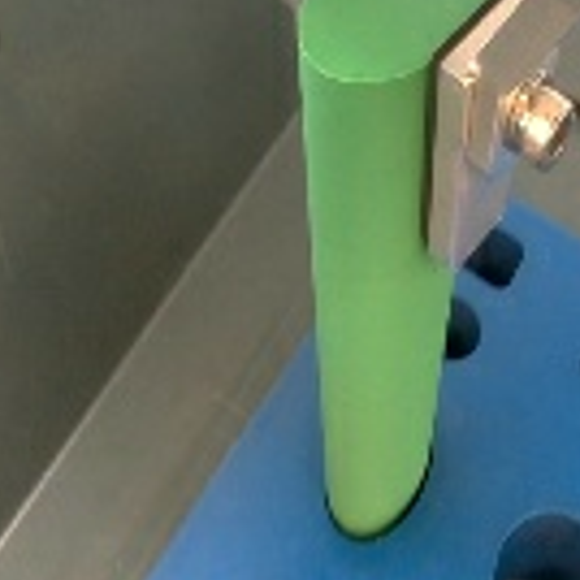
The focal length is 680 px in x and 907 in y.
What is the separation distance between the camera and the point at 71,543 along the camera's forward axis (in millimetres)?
279

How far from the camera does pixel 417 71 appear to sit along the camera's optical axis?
0.352ft

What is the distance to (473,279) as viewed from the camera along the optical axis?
0.263 meters

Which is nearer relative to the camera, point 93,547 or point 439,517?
point 439,517

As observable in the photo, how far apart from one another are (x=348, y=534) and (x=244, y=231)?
0.163m

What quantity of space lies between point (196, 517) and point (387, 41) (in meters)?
0.153

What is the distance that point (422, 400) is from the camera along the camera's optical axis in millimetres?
171

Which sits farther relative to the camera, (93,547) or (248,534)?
(93,547)

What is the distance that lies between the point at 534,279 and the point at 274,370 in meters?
0.119

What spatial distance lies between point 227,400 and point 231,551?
8.9cm

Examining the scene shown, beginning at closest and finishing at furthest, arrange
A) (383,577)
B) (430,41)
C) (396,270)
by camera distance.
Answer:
(430,41) < (396,270) < (383,577)

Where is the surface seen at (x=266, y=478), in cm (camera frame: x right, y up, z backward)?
(-0.8, -4.8, -23.1)

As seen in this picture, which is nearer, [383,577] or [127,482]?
[383,577]

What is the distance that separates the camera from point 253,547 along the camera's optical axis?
220mm

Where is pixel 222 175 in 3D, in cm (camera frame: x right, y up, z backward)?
(-3.3, 4.4, -35.2)

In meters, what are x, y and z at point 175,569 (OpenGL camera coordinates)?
(-0.036, -0.067, -0.220)

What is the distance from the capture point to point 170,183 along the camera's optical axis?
0.325 m

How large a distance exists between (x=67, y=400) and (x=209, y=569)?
110 millimetres

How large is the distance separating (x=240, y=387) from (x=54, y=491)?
3.26 inches

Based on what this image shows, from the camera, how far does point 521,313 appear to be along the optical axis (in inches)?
9.96

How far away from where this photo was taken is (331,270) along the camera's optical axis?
14.0 centimetres

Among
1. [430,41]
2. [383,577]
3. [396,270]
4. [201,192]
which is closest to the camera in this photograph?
[430,41]

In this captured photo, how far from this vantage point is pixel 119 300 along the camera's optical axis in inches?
12.29
